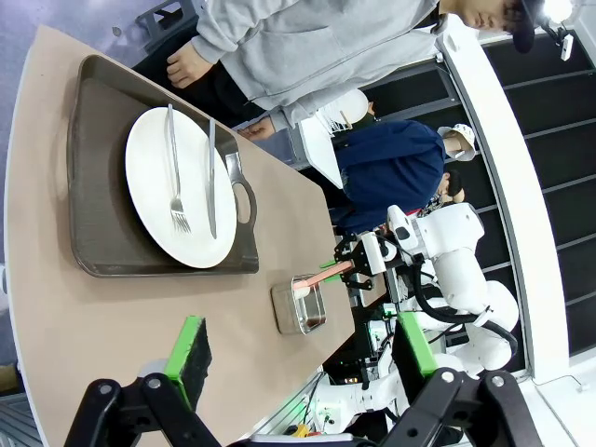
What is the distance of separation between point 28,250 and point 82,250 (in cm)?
6.6

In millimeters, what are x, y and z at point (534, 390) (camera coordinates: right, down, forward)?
(2963, 2028, 3148)

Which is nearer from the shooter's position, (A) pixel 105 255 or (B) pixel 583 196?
(A) pixel 105 255

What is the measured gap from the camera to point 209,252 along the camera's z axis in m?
0.51

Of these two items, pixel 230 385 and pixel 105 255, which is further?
pixel 230 385

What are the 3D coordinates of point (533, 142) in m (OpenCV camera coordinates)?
(2.854, -1.039, 3.313)

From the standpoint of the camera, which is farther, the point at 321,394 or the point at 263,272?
the point at 321,394

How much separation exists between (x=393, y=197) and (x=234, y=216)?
1.45 metres

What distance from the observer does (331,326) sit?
1014mm

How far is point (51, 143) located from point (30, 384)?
0.824ft

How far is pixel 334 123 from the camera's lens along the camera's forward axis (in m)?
2.11

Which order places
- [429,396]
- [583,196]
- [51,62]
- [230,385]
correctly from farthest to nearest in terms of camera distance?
[583,196], [230,385], [51,62], [429,396]

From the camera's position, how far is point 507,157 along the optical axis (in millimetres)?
3454

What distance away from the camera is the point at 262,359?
1.969 feet

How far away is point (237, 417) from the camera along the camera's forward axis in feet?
1.56

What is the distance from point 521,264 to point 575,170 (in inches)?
54.81

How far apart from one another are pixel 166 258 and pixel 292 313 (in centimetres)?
31.6

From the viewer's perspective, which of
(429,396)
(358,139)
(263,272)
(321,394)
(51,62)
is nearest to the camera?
(429,396)

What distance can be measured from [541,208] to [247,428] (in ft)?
13.60

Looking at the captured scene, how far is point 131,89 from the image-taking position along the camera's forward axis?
424 mm

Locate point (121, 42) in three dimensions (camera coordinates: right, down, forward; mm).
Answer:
(-930, -985, 1430)

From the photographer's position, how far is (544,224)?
3.29 m

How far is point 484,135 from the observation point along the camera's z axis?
11.691ft
